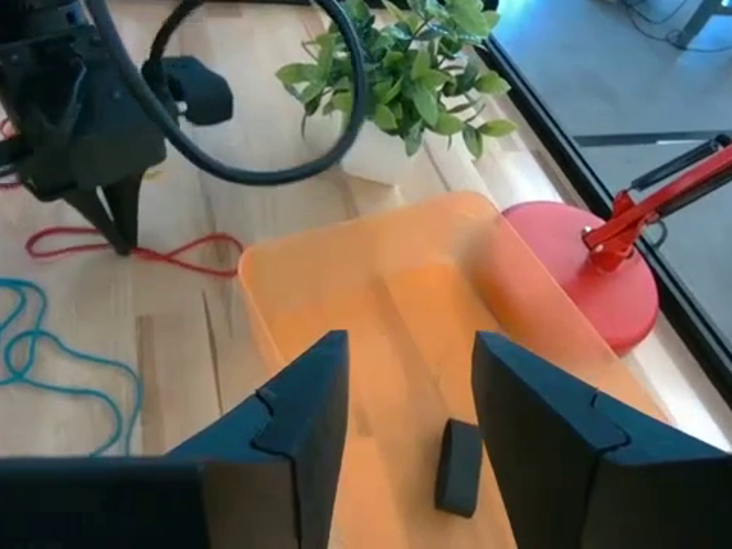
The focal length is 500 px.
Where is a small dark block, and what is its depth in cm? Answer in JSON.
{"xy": [461, 452], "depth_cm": 29.0}
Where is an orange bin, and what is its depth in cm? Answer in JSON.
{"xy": [417, 275], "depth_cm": 38.7}
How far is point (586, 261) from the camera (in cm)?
39.3
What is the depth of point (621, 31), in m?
2.885
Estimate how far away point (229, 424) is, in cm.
6.5
